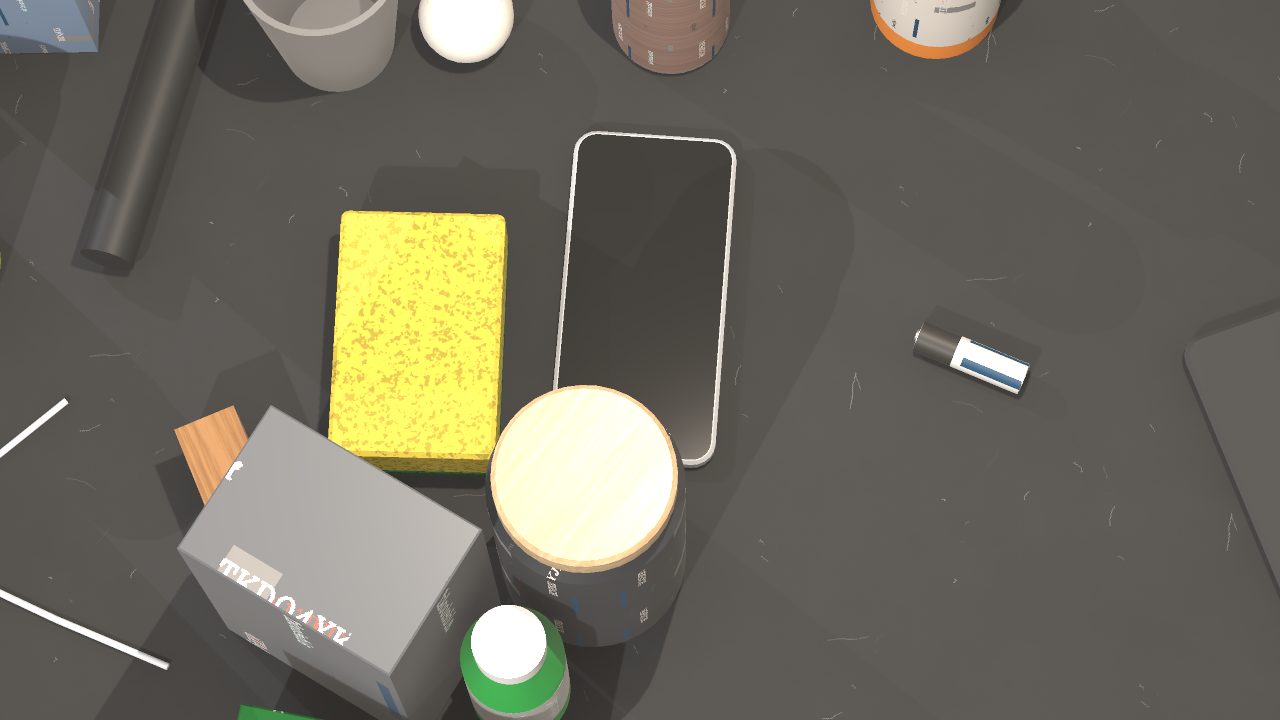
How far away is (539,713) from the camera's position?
55.22 inches

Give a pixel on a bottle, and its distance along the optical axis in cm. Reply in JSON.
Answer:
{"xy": [515, 666], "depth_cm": 135.1}

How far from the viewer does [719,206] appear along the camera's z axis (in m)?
1.504

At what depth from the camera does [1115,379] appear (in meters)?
1.488

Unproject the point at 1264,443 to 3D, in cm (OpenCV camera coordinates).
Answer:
(27.1, 3.6, 146.7)

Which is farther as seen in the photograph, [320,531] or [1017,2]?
[1017,2]

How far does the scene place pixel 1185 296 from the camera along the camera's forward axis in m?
1.499

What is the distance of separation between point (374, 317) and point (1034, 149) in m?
0.306

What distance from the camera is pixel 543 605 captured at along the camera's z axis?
1392mm

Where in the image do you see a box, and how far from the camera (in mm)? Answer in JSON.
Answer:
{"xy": [341, 570], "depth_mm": 1308}

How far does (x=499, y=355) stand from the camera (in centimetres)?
146.3

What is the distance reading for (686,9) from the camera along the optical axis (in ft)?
4.772

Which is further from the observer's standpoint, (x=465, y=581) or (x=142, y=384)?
(x=142, y=384)

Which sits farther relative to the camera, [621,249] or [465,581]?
[621,249]

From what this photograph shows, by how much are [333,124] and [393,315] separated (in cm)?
11.0

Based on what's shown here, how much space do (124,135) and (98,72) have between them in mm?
49

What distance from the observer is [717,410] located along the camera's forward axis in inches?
58.26

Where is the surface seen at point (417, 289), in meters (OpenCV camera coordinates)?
(-0.097, -0.031, 1.469)

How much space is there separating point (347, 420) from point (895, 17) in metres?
0.303
